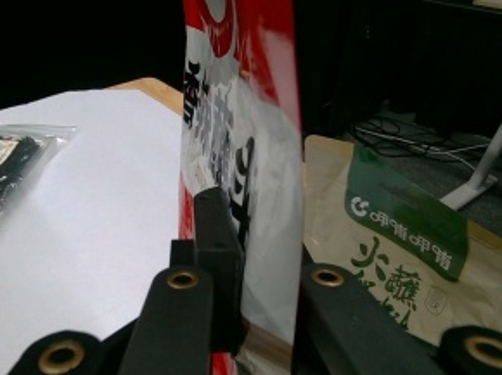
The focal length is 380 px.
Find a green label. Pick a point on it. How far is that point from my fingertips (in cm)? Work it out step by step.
Where the fingertips would meet: pixel (228, 213), depth ≈ 11.2 cm
Green label: pixel (388, 204), depth ≈ 20.1 cm
Forward = object depth − fingertip depth = 20.1 − 11.2 = 8.9 cm
Right of the fingertips ≈ 9.3 cm
Down from the fingertips ≈ 0.0 cm
Distance = √(forward² + right² + down²) = √(8.9² + 9.3² + 0.0²) = 12.9 cm
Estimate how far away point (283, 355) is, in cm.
6.7
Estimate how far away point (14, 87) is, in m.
1.18
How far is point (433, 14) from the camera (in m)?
0.93
